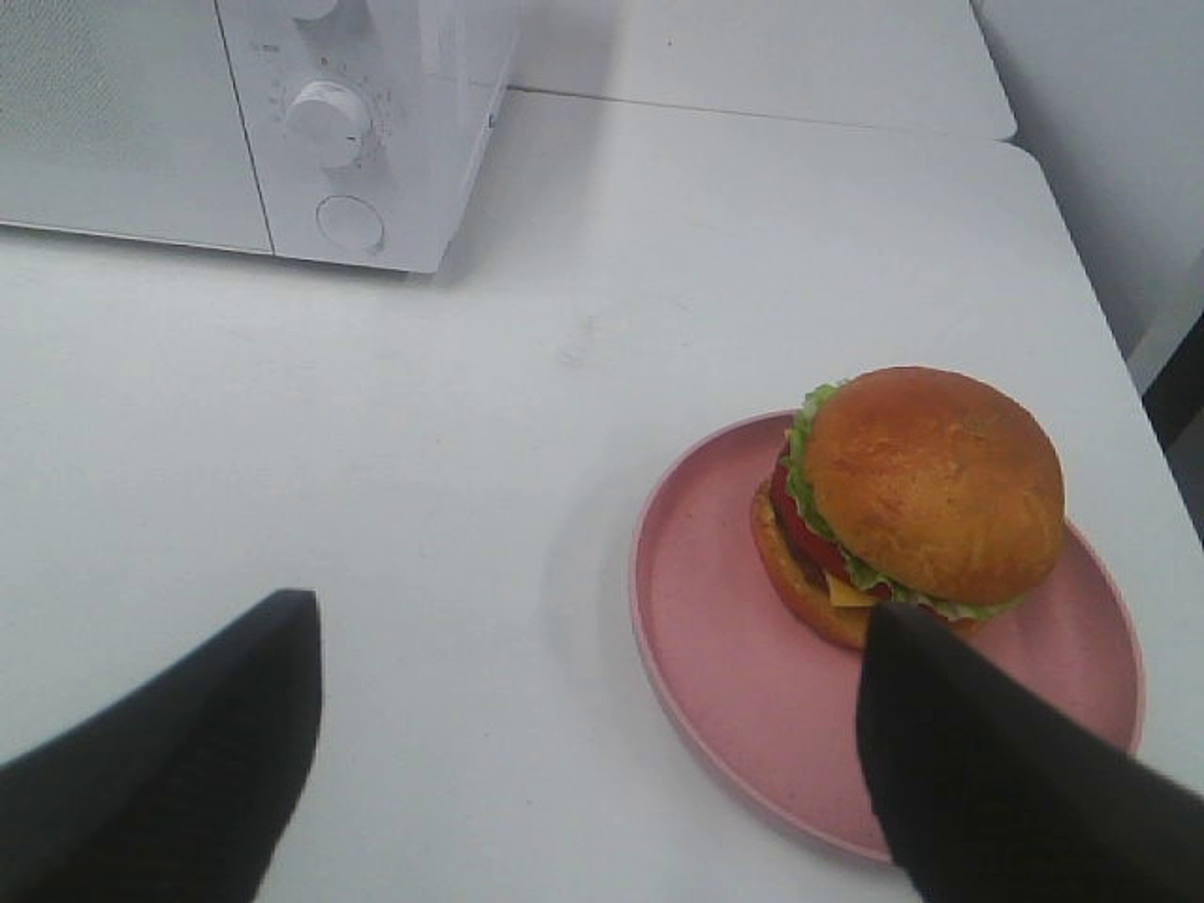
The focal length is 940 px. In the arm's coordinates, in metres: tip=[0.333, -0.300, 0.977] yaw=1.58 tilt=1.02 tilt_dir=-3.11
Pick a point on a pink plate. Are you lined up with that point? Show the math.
Pink plate: at (753, 698)
Spot straight below the gripper: below the picture
Gap right in the picture ≈ 0.058 m
Gap up in the picture ≈ 0.089 m
Picture right, in the arm's axes = (cos(yaw), sin(yaw)) = (cos(1.58), sin(1.58)) = (-0.009, 1.000)
Picture up, in the arm's axes = (-sin(yaw), cos(yaw)) = (-1.000, -0.009)
Move = gap right * picture right + gap up * picture up = 0.058 * (-0.009, 1.000) + 0.089 * (-1.000, -0.009) = (-0.090, 0.057) m
New position = tip + move = (0.333, -0.300) + (-0.090, 0.057) = (0.243, -0.243) m
Length of the move = sqrt((-0.090)^2 + 0.057^2) = 0.107 m
Lined up (within 0.02 m)? 0.107 >= 0.02, so no
